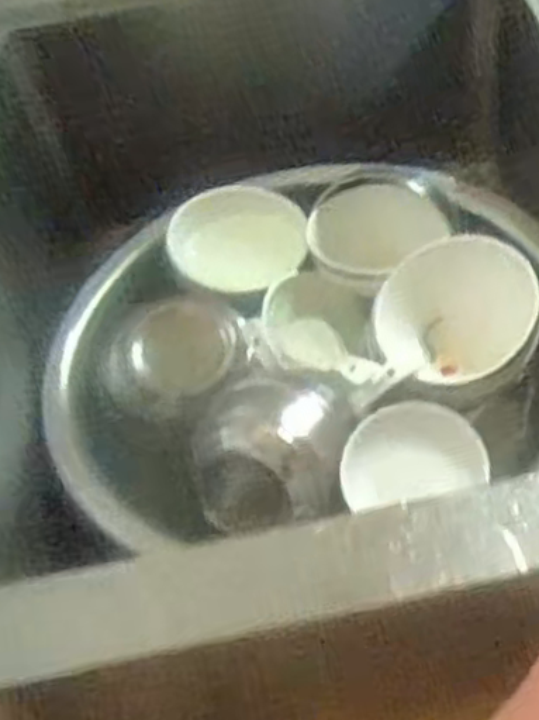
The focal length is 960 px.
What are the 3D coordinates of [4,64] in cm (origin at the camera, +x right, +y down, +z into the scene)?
(-21.1, -23.8, 82.8)

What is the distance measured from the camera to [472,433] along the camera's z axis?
0.606m

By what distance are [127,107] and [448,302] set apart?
0.382 m

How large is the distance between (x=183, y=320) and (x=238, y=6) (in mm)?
290

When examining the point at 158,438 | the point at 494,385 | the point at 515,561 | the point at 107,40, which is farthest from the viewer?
the point at 107,40

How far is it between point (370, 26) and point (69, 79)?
262 mm

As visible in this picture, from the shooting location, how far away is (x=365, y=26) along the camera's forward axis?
2.809ft

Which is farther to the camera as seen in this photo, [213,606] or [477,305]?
[477,305]

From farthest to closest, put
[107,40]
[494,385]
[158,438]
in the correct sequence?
1. [107,40]
2. [158,438]
3. [494,385]

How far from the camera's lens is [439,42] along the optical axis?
878 millimetres

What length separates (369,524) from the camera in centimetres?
46.1

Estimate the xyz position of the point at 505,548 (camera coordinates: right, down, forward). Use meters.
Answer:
(0.112, 0.090, 0.445)

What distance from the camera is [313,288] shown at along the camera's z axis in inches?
28.99

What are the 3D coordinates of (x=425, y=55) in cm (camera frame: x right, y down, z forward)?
(14.4, -27.7, 88.7)

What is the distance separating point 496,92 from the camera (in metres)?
0.918

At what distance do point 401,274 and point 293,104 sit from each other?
0.318 meters

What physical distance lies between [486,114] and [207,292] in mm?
373

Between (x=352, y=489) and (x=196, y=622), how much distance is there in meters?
0.171

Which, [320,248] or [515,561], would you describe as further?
[320,248]

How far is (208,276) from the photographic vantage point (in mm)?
764

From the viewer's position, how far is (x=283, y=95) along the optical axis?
906 mm

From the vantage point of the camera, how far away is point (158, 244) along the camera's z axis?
30.95 inches
